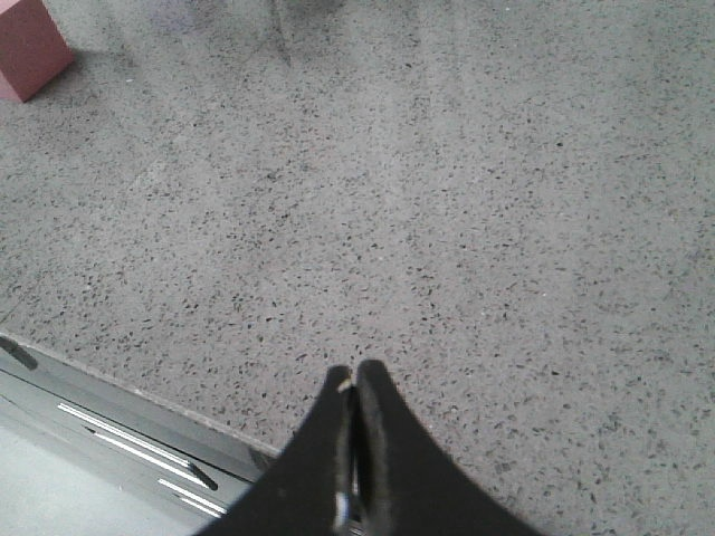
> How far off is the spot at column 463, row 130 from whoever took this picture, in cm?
32.7 cm
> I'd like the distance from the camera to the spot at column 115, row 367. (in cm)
25.4 cm
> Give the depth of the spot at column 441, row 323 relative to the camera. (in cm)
24.4 cm
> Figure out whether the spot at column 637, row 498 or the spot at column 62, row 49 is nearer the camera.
The spot at column 637, row 498
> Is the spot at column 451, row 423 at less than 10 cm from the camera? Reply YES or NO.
NO
